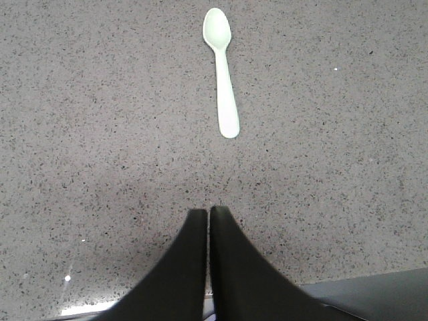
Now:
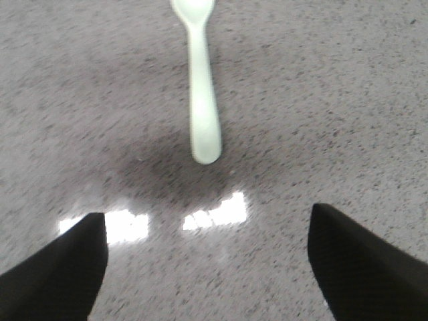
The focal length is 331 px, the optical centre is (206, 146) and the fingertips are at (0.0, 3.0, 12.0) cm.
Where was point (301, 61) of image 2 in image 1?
[294, 75]
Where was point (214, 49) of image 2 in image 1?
[232, 66]
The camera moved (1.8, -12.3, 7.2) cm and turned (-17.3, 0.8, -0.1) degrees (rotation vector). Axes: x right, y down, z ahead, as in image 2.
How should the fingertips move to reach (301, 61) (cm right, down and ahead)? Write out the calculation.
In image 1: (294, 75)
Lens distortion: small
Corrected for the turn = (294, 75) rotated by (17.3, -0.8, 0.1) degrees = (300, -40)
Parallax in y = -40 - 61 = -101 px
Pixels from centre = -40 - 146 = -186 px
Depth = (focal length * move down - pixels from centre * move ahead) / parallax = (331 * (-12.3) - (-186) * 7.2) / (-101) = (-4071.3 - (-1339.2)) / (-101) = -2732.1 / (-101) = 27.1 cm
Right of the camera = (x - centre x) * depth / focal length = (301 - 206) * 27.1 / 331 = 7.8 cm
Down from the camera = (y - centre y) * depth / focal length = (61 - 146) * 27.1 / 331 = -7.0 cm
Offset = (right, down, depth) - fingertips = (7.8, -7.0, 27.1) - (0.0, 3.0, 12.0) = (7.8, -10.0, 15.1) cm
If I closed now, would that point be between the fingertips? no
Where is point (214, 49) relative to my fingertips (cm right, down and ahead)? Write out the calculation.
In image 1: (232, 66)
Lens distortion: small
Corrected for the turn = (232, 66) rotated by (17.3, -0.8, 0.1) degrees = (231, -52)
Parallax in y = -52 - 49 = -101 px
Pixels from centre = -52 - 146 = -198 px
Depth = (focal length * move down - pixels from centre * move ahead) / parallax = (331 * (-12.3) - (-198) * 7.2) / (-101) = (-4071.3 - (-1425.6)) / (-101) = -2645.7 / (-101) = 26.2 cm
Right of the camera = (x - centre x) * depth / focal length = (214 - 206) * 26.2 / 331 = 0.6 cm
Down from the camera = (y - centre y) * depth / focal length = (49 - 146) * 26.2 / 331 = -7.7 cm
Offset = (right, down, depth) - fingertips = (0.6, -7.7, 26.2) - (0.0, 3.0, 12.0) = (0.6, -10.7, 14.2) cm
If I closed now, would that point be between the fingertips? no
